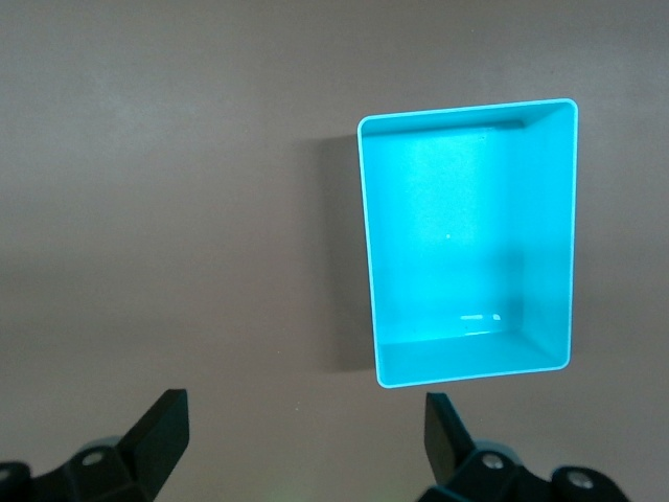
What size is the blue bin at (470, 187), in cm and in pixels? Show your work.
Physical size ≈ 32.1 cm
Edge pixels: (466, 108), (487, 375)
Size in the image = √((487 - 466)² + (375 - 108)²) = 268 px
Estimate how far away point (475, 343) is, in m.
0.57
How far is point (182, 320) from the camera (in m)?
0.57
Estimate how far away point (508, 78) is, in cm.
52.3
